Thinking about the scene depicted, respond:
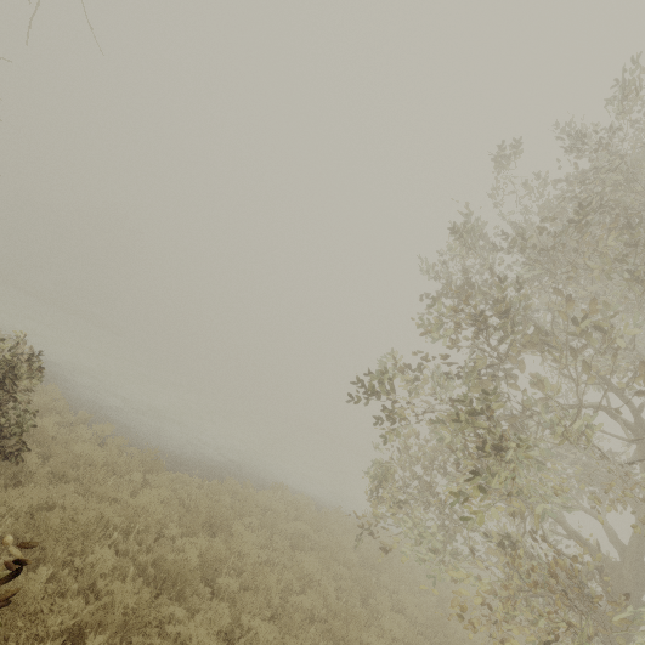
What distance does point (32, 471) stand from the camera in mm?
7026

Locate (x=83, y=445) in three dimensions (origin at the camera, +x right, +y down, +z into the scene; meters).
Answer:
(-5.46, 2.82, 8.89)

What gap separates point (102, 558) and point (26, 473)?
306 centimetres

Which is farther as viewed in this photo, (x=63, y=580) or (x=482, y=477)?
(x=63, y=580)

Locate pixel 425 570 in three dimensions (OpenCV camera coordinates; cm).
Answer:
(372, 893, 1367)

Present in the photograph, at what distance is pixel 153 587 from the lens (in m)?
6.27

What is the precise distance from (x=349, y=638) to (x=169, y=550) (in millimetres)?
3451

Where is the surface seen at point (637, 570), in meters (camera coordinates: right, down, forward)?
(6.18, 4.87, 7.40)

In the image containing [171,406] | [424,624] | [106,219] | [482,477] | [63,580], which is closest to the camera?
[482,477]

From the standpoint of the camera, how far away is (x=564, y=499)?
211 inches

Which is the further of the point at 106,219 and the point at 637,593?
the point at 106,219

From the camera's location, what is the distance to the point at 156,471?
1053 cm

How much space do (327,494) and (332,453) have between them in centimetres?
2598

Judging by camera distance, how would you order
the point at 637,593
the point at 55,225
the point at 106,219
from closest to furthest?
the point at 637,593 → the point at 106,219 → the point at 55,225

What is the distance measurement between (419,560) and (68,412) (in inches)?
437

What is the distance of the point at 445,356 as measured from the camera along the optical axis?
20.3 feet

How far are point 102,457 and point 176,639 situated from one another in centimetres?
487

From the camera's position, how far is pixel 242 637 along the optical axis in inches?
222

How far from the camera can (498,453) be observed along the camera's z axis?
5.47 metres

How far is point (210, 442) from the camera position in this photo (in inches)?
739

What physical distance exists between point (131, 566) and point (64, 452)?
12.5 feet

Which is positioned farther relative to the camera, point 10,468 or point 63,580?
point 10,468
